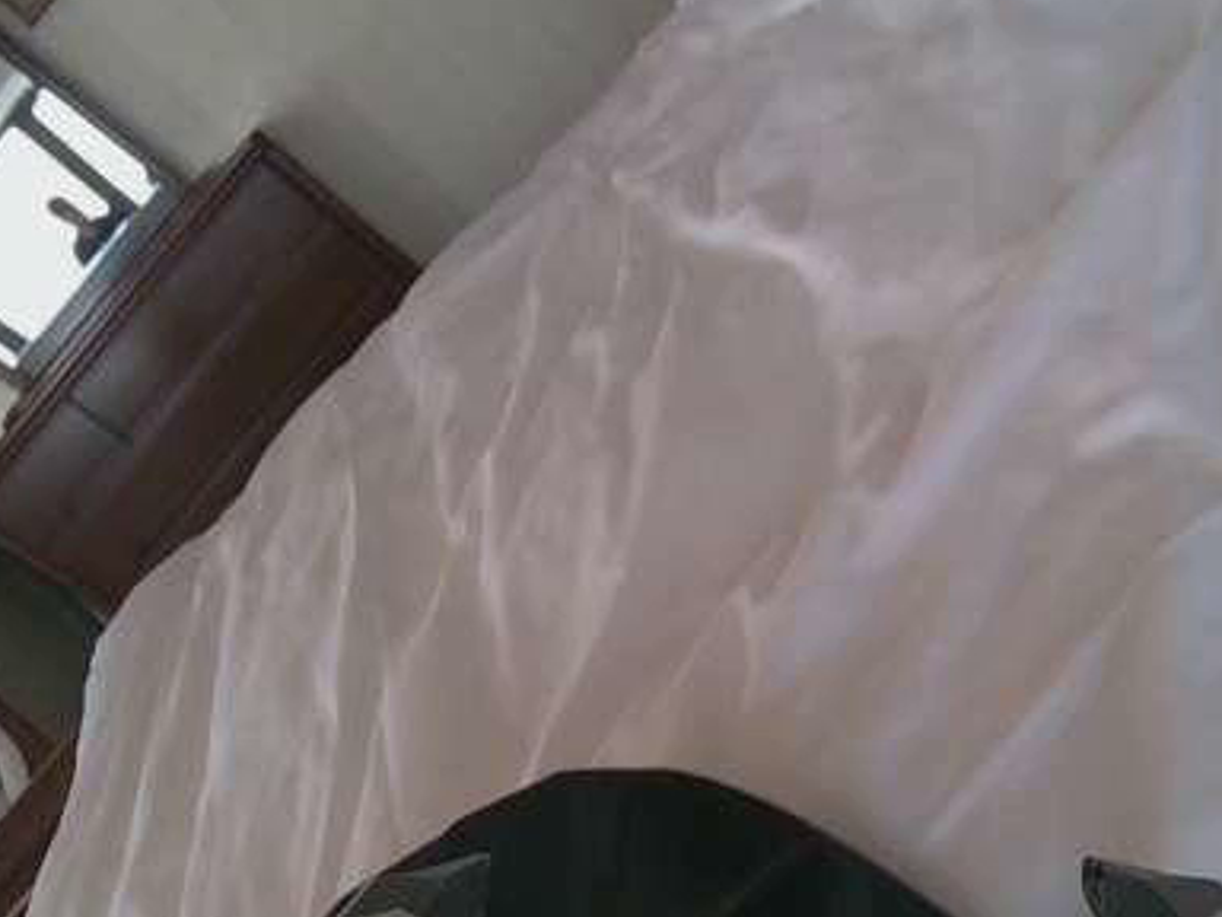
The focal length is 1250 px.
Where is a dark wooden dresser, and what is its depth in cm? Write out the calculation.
Location: (259, 281)
Endpoints: (26, 559), (331, 196)
Size in the image = √((331 - 26)² + (559 - 196)²) = 474 px
Real size ≈ 111.0 cm
Depth = focal length × real size / size in the image = 1250 × 111.0 / 474 = 292.7 cm
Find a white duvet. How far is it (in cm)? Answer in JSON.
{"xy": [1115, 370], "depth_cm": 45.4}
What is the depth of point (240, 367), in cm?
288.6
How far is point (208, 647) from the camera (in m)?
1.205
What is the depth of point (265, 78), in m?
3.132
